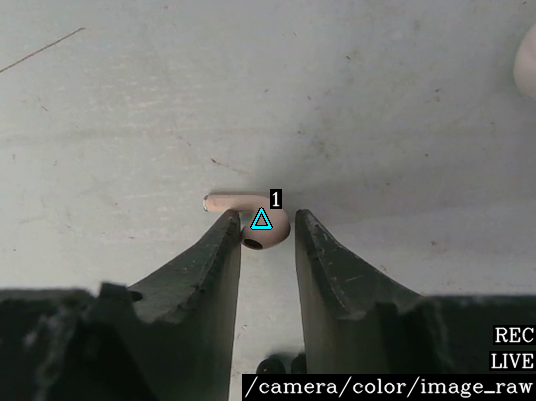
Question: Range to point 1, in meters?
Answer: It's 0.148 meters away.

